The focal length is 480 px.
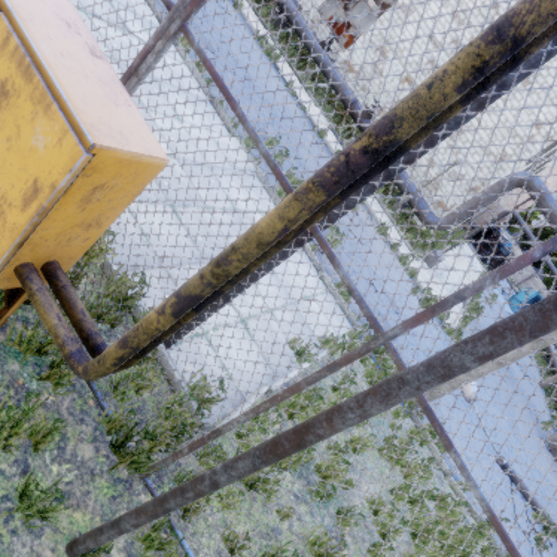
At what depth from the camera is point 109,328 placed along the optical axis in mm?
4622

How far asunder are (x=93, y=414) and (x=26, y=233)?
6.16ft

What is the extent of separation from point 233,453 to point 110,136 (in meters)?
3.61

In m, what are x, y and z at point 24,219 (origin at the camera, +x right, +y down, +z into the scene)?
(-1.42, -0.31, 2.61)

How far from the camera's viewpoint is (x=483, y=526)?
9.01 metres

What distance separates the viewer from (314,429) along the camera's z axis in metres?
2.15

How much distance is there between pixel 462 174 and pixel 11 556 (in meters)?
27.3

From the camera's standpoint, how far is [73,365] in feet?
9.02

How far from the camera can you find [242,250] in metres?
2.23

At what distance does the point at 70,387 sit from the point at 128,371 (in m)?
0.51

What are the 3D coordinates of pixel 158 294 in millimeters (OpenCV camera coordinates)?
(-1445, 216, 5602)

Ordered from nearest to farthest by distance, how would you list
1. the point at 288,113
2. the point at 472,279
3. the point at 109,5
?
the point at 109,5
the point at 288,113
the point at 472,279

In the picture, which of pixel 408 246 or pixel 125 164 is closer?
pixel 125 164

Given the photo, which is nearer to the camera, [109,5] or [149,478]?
[149,478]

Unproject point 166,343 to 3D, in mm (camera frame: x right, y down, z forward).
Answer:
(-1209, 710, 4933)

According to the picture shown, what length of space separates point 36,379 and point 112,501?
3.78 feet

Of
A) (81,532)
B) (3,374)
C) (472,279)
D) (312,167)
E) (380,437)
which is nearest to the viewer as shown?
(81,532)

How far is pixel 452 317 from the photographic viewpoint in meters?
20.6

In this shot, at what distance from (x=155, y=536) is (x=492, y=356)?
2885 millimetres

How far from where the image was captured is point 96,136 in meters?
2.42

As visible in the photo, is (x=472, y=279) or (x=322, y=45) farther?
(x=472, y=279)

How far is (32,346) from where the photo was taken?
3.66 m

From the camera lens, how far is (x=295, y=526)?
199 inches
